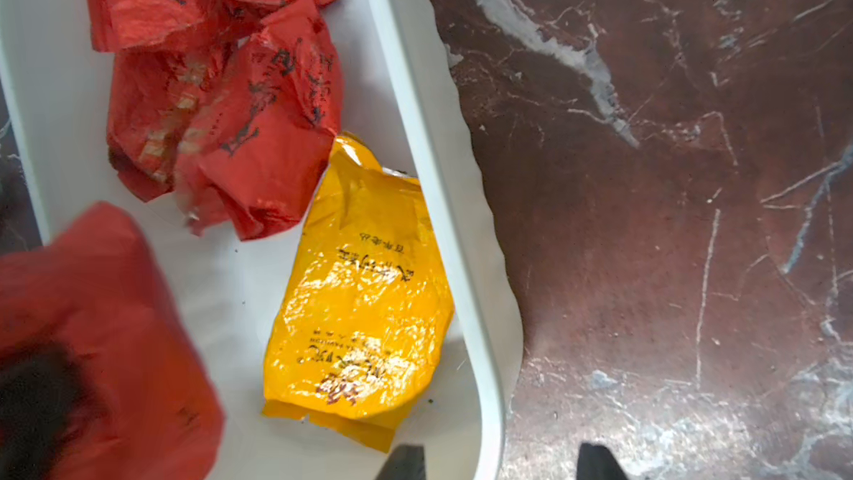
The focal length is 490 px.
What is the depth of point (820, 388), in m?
0.162
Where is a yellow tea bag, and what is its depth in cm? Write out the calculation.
Pixel: (362, 320)
Endpoints: (330, 428), (406, 177)
Apparent size = √((406 - 330)² + (428 - 177)²) = 262 px
Real size ≈ 9.6 cm
Distance = focal length × real size / apparent size = 490 × 9.6 / 262 = 18.0 cm
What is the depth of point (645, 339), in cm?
17.9
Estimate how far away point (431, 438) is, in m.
0.188
